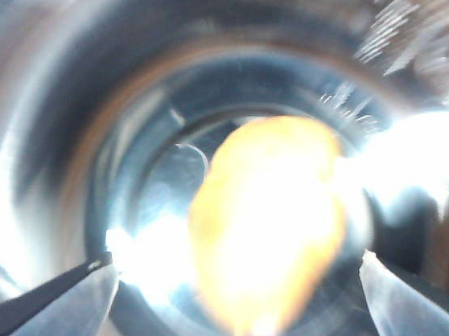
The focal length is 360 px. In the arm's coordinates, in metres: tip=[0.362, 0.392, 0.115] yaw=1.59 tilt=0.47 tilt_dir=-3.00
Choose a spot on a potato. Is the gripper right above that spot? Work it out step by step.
Potato: at (265, 231)
Going straight down, the gripper lands at: (239, 260)
Gap right in the picture: about 0.009 m
Gap up in the picture: about 0.011 m
Picture right, in the arm's axes = (cos(yaw), sin(yaw)) = (cos(1.59), sin(1.59)) = (-0.019, 1.000)
Picture up, in the arm's axes = (-sin(yaw), cos(yaw)) = (-1.000, -0.019)
Move = gap right * picture right + gap up * picture up = 0.009 * (-0.019, 1.000) + 0.011 * (-1.000, -0.019) = (-0.011, 0.009) m
Goal = tip + move = (0.362, 0.392) + (-0.011, 0.009) = (0.351, 0.401) m
Distance to move = sqrt((-0.011)^2 + 0.009^2) = 0.014 m
Lined up (within 0.02 m)? 0.014 < 0.02, so yes
